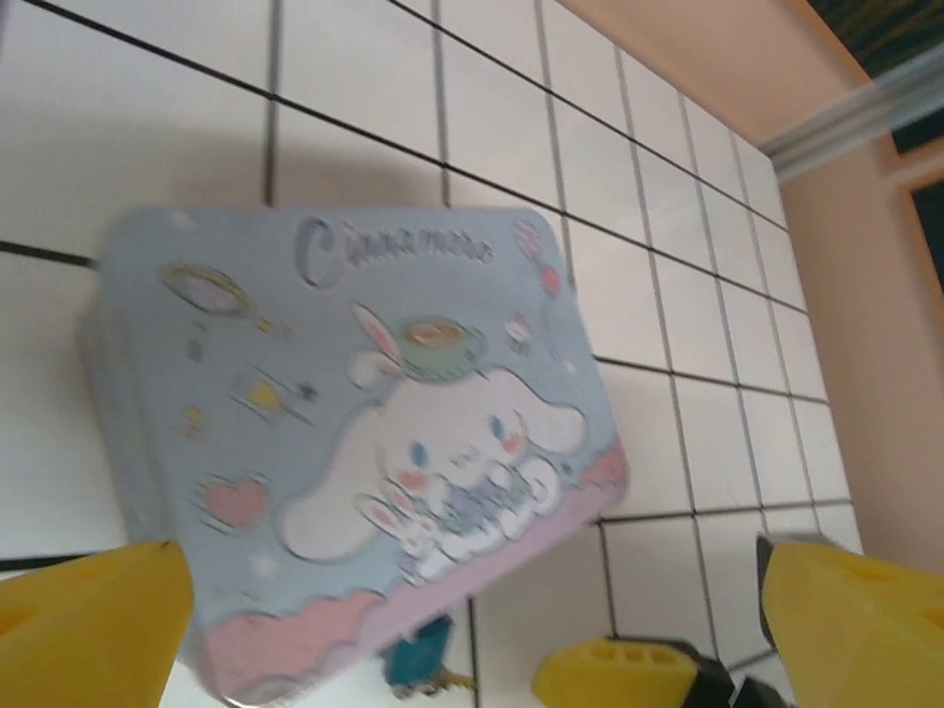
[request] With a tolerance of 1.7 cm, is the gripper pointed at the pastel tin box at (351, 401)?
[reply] no
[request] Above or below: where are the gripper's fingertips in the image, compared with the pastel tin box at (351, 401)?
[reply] below
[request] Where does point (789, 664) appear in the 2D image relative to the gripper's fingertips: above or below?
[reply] below
